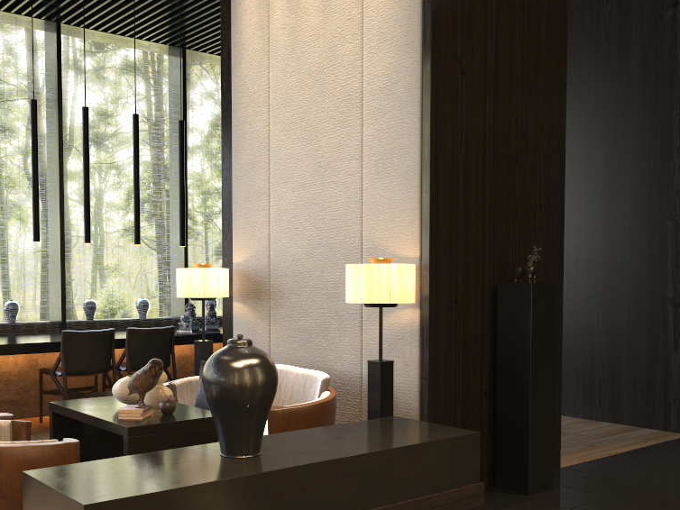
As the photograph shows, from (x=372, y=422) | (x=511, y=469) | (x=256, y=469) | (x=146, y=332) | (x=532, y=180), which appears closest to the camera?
(x=256, y=469)

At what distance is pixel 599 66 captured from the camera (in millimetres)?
7093

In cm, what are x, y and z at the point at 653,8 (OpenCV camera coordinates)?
(253, -198, 675)

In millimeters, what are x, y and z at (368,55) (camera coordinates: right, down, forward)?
(166, -1176, 4857)

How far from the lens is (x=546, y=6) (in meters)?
5.13

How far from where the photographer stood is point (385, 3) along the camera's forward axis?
4.75 metres

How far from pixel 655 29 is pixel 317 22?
10.2ft

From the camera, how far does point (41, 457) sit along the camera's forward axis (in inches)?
125

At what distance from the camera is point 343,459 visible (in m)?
3.16

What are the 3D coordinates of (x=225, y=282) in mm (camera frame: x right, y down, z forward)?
(-816, 198, 5692)

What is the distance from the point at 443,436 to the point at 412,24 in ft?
7.62

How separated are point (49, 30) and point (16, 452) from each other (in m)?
6.50

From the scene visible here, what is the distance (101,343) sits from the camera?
6.64 m

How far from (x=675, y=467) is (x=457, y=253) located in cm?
218

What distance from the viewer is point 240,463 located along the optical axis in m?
3.03

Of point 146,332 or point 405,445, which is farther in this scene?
point 146,332

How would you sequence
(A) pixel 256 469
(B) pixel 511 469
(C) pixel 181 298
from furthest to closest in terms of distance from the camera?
(C) pixel 181 298
(B) pixel 511 469
(A) pixel 256 469

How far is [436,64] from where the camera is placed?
176 inches

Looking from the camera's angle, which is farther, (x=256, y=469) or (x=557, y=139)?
(x=557, y=139)

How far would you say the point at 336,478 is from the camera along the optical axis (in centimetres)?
313

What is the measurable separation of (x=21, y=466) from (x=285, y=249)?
265cm

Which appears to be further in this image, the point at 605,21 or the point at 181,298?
the point at 181,298

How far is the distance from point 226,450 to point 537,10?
3.41 meters
